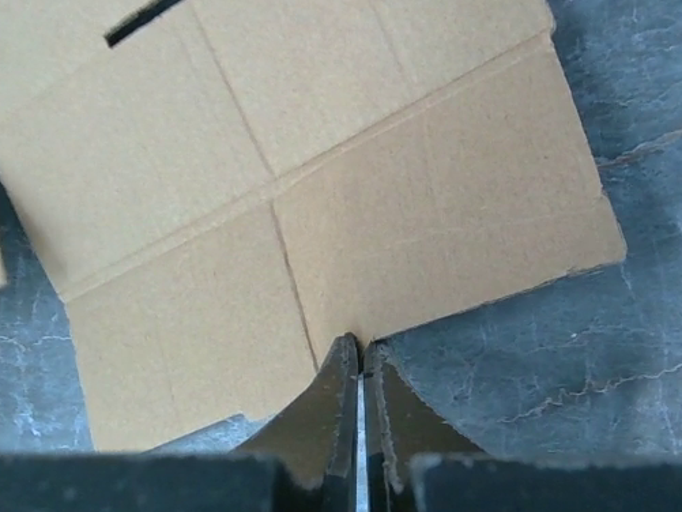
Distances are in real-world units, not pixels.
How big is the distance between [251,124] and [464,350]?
9.0cm

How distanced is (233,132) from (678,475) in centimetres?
16.3

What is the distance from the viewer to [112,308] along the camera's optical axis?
19.7cm

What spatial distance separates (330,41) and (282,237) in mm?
57

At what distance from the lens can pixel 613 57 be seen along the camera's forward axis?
5.85 inches

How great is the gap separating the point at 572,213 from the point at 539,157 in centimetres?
1.6

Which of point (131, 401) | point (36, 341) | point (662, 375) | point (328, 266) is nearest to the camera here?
point (662, 375)

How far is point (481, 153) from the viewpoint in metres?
0.151

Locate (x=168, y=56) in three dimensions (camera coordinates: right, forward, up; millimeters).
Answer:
(-53, 185, 61)

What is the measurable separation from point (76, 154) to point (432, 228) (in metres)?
0.122

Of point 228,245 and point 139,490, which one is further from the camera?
point 228,245

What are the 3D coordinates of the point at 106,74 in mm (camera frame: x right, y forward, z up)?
(-74, 193, 58)

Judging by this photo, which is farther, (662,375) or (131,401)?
(131,401)

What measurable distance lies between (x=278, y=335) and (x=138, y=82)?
0.299 ft

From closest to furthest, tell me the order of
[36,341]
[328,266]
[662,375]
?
1. [662,375]
2. [328,266]
3. [36,341]

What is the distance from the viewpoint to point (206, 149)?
182 mm

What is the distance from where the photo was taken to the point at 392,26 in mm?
162

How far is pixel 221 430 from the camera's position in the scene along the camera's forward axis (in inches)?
7.27

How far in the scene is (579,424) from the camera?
145mm

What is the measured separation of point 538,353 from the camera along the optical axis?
15.0 centimetres

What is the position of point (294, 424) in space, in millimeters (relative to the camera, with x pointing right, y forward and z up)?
(-7, 89, -26)

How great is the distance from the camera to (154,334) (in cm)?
18.9

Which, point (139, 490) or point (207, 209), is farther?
point (207, 209)
